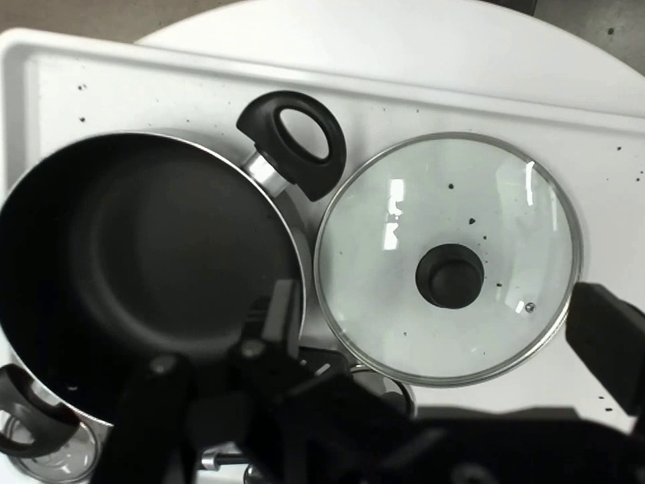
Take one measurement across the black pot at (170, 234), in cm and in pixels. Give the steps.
Real size ≈ 32.8 cm
Edge pixels: (2, 328), (345, 157)
Apparent size = sqrt((345 - 2)^2 + (328 - 157)^2) = 383 px
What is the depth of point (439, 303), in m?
0.463
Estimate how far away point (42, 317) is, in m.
0.461
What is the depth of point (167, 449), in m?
0.084
